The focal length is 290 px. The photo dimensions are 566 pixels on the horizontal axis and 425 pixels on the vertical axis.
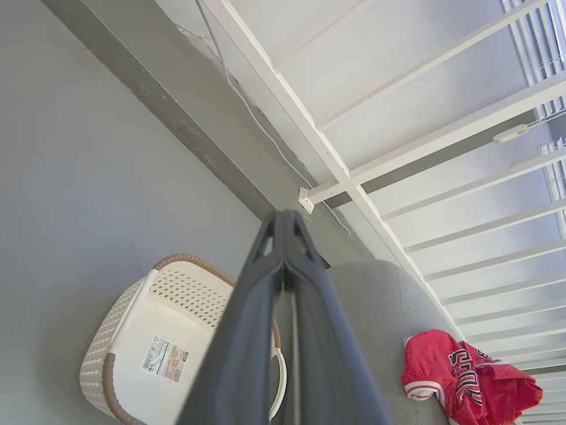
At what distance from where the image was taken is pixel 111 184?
52.9cm

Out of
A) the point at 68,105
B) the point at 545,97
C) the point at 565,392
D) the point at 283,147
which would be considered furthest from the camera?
the point at 565,392

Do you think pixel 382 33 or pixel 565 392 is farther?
pixel 565 392

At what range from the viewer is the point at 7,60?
0.444m

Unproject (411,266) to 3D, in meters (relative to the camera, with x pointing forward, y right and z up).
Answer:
(1.096, 0.483, -0.202)

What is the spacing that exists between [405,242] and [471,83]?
0.677m

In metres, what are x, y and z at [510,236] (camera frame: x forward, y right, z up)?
(1.059, 0.833, -0.088)

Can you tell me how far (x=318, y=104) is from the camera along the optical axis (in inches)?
39.21

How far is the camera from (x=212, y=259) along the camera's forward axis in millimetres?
668

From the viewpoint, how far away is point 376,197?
1.156 meters

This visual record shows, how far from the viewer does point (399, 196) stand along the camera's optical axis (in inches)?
44.96

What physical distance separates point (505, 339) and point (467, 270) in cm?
67.0

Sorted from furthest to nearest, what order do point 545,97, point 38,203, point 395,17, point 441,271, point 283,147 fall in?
point 441,271 → point 283,147 → point 395,17 → point 545,97 → point 38,203

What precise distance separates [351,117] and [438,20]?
1.187 ft

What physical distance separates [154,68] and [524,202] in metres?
1.290

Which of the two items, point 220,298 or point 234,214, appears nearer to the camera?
point 220,298

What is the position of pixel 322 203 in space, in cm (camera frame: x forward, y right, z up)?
(110.6, 15.3, 3.4)

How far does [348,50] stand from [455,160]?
20.87 inches

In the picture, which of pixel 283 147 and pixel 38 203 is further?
pixel 283 147

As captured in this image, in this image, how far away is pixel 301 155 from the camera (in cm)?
108.2

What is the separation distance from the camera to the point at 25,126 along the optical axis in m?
0.439

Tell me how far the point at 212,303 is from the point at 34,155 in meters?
0.389

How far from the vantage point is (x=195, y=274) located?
0.472 m
